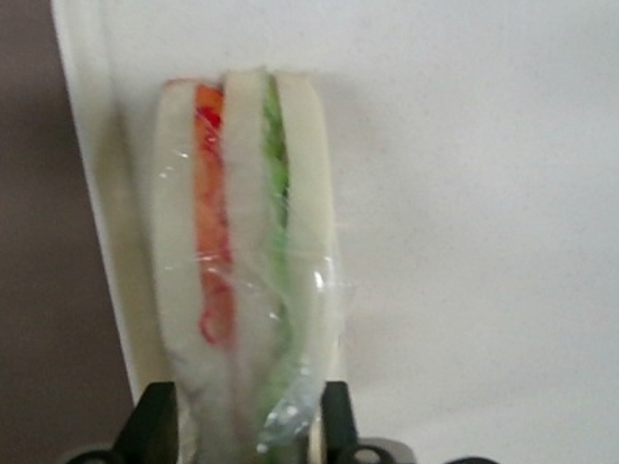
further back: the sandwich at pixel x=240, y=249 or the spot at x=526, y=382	the spot at x=526, y=382
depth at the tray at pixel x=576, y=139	8.1 inches
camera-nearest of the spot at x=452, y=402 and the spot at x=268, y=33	the spot at x=268, y=33
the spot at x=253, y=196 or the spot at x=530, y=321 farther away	the spot at x=530, y=321
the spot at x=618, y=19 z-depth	7.6 inches
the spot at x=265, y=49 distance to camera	7.5 inches
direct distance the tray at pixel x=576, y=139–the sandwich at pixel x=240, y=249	5.2 inches
